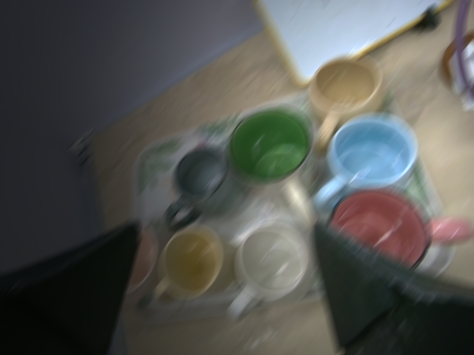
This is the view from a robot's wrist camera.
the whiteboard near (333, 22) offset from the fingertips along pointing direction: 40.5 centimeters
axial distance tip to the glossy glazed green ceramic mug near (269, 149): 23.8 centimeters
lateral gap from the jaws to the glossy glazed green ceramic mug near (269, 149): 5.3 centimeters right
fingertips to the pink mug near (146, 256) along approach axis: 12.7 centimeters
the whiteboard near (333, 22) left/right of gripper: right
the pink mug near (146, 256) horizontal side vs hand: left
